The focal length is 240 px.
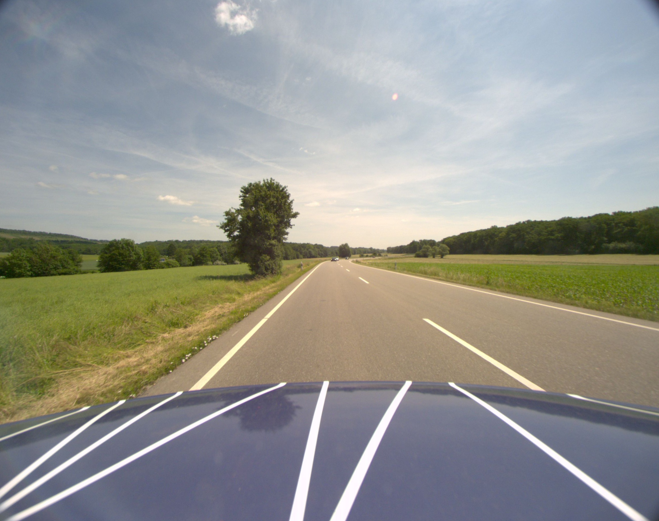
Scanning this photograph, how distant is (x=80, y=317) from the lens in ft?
25.7

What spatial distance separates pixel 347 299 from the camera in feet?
30.7

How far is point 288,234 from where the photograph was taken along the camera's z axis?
28175 millimetres

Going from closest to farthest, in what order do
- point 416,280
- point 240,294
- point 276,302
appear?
point 276,302 < point 240,294 < point 416,280

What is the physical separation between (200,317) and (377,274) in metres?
16.3

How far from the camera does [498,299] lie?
8685 millimetres

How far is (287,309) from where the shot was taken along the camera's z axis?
25.9ft

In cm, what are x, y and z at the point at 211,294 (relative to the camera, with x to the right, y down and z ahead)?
(-659, 186, 1346)

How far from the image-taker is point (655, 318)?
10.8 metres

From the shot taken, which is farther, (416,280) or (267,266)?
(267,266)

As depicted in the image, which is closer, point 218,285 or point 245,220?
point 218,285

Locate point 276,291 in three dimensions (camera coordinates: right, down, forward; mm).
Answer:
(-2566, 1473, 11640)

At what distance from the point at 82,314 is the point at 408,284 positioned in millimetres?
14118

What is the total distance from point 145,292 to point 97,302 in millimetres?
2490

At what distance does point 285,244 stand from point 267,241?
21.3 feet

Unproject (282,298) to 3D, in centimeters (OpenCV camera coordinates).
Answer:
(-193, 153, 996)

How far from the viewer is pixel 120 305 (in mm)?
9874

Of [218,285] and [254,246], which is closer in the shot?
[218,285]

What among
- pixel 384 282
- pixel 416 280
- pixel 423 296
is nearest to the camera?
pixel 423 296

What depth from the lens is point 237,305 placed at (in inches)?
394

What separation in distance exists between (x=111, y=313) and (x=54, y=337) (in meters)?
2.12

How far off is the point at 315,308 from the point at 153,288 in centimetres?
1203

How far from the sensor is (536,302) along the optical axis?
8.17m
